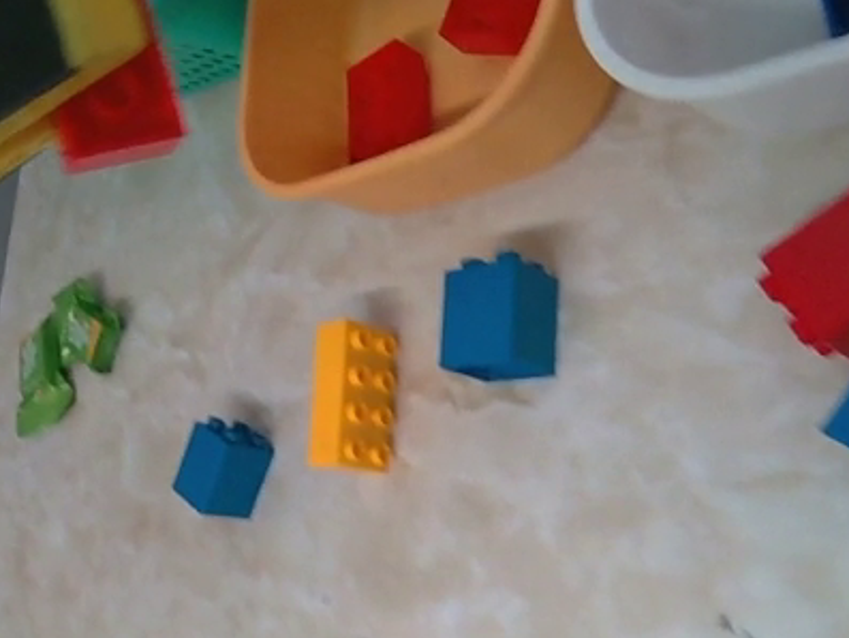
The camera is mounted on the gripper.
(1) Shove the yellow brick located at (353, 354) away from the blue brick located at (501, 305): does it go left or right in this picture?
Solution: left
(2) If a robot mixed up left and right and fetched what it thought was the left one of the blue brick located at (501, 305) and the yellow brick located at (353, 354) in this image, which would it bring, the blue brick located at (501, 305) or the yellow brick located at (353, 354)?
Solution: the blue brick
